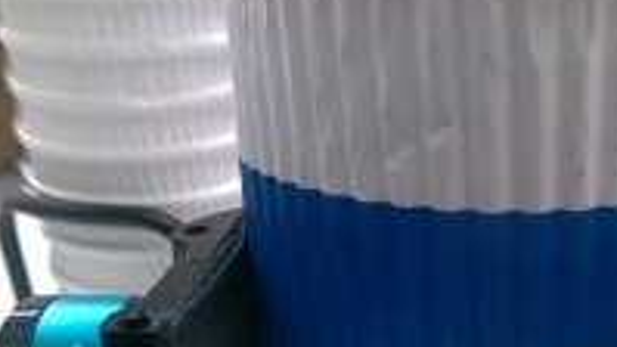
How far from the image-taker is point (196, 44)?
0.188 m

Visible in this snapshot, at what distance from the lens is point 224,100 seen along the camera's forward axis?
19.7 centimetres

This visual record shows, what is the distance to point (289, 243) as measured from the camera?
0.076 metres

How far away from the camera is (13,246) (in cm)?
21.9

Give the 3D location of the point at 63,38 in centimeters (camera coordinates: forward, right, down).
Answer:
(18.5, -6.1, -3.4)

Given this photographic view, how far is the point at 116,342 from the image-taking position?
2.78 inches

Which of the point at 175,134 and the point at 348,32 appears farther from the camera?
the point at 175,134

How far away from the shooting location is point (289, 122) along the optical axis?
71 mm

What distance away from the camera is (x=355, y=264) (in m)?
0.069

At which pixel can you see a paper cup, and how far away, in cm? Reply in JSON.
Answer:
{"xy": [491, 264], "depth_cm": 6.3}

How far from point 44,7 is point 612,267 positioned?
162mm

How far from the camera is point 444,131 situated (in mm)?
61

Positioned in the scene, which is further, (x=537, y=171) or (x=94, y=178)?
(x=94, y=178)

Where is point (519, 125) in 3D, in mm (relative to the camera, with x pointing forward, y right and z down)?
(59, 19, -4)

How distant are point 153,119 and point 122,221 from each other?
2.9cm

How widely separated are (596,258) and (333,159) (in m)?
0.028

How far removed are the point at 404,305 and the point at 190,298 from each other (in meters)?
0.024
